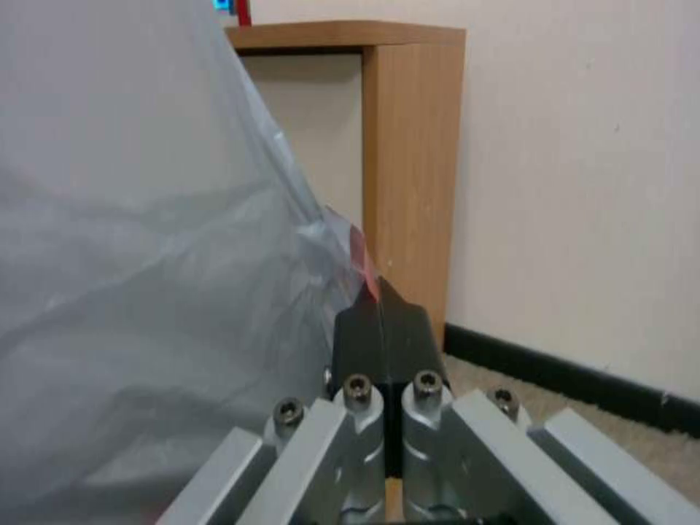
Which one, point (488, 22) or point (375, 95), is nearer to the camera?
point (375, 95)

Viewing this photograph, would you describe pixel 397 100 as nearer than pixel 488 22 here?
Yes

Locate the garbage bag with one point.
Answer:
[145,292]

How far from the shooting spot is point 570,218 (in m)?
0.540

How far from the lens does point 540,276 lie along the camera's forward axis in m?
0.587

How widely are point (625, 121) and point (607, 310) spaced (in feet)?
0.717

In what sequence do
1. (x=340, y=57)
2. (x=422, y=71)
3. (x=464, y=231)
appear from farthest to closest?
(x=464, y=231), (x=422, y=71), (x=340, y=57)

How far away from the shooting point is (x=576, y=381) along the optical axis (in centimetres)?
61.1

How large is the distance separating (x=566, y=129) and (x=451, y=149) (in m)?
0.165

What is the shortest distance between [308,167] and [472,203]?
0.377m

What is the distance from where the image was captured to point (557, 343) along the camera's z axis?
2.000 ft

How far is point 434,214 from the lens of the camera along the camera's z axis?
47.8 cm

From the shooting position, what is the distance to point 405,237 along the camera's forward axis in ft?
1.225

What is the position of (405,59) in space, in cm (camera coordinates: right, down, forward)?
(4.6, -13.2, 30.3)

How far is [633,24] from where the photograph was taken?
1.444 feet

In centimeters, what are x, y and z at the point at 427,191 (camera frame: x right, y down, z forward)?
(9.1, -6.6, 42.6)

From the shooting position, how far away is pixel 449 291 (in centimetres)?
66.9

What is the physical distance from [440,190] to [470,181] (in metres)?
0.132
